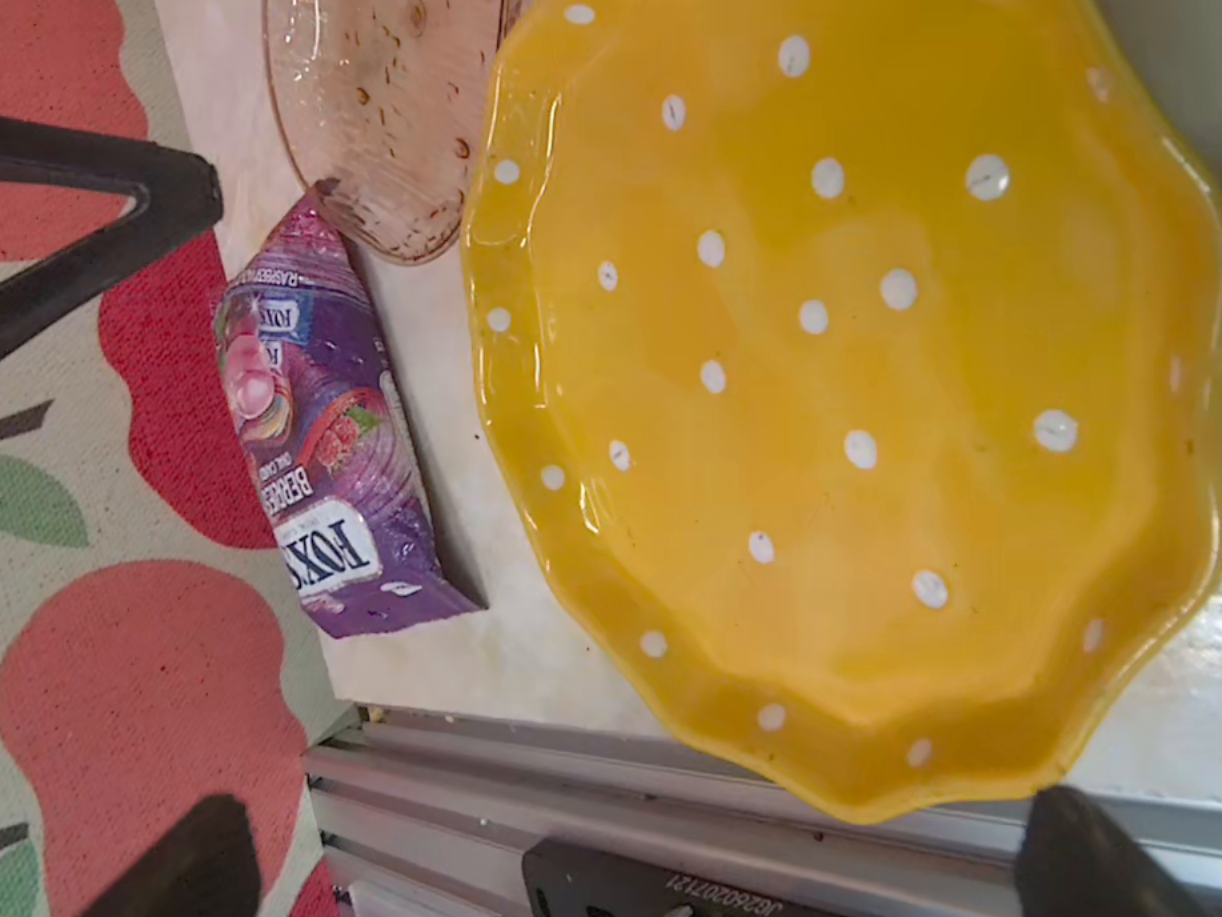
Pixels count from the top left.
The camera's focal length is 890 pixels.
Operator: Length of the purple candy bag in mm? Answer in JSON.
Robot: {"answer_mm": 157}
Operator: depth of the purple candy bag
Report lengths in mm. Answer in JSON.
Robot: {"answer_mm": 335}
